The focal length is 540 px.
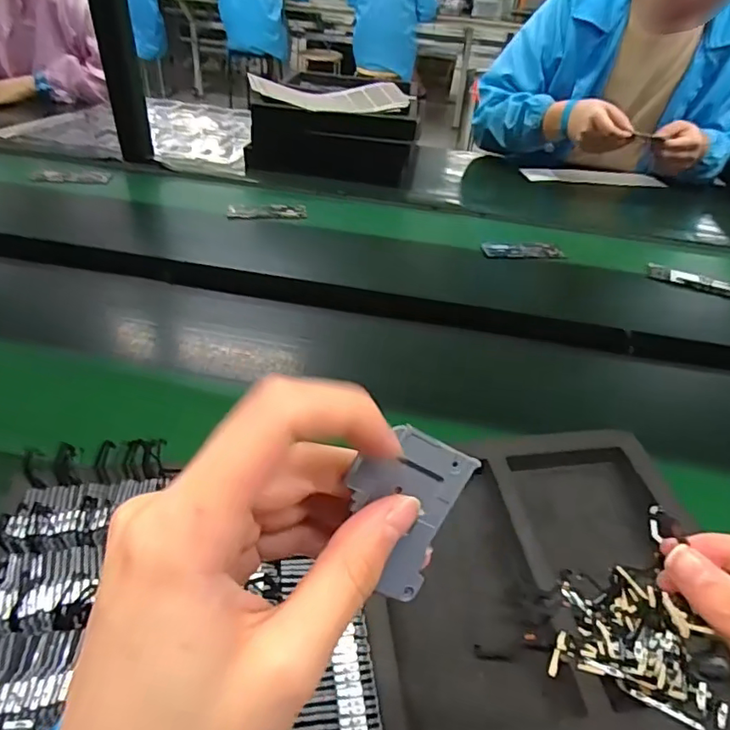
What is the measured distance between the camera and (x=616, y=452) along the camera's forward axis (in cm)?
45.3

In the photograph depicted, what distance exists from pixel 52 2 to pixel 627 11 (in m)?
1.129

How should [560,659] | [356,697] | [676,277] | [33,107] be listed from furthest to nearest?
[33,107] > [676,277] > [560,659] > [356,697]

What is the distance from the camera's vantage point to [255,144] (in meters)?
0.959

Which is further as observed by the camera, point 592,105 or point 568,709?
point 592,105

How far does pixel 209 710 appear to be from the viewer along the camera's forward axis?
113 mm

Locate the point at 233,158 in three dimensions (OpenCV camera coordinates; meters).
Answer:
(-0.252, -0.397, 1.043)

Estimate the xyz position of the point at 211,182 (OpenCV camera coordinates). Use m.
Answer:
(-0.266, -0.316, 0.941)

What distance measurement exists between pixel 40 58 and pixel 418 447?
142.1cm

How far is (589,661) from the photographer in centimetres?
32.1

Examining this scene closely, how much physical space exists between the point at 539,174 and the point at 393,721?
1.032m

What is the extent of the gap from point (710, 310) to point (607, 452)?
62.9 centimetres

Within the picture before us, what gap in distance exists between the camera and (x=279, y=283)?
78.8cm

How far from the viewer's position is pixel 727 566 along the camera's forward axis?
8.00 inches

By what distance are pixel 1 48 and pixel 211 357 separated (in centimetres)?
109.3

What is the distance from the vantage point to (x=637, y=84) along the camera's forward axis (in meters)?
1.024

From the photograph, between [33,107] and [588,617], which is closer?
[588,617]

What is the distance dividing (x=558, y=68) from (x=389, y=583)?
1.141m

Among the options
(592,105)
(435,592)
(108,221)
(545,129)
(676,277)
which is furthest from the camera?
(108,221)

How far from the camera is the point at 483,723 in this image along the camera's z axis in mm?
304

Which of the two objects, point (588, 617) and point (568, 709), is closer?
point (568, 709)

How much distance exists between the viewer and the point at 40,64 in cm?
117.6

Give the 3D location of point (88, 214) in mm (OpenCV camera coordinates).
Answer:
(-712, -388, 1393)
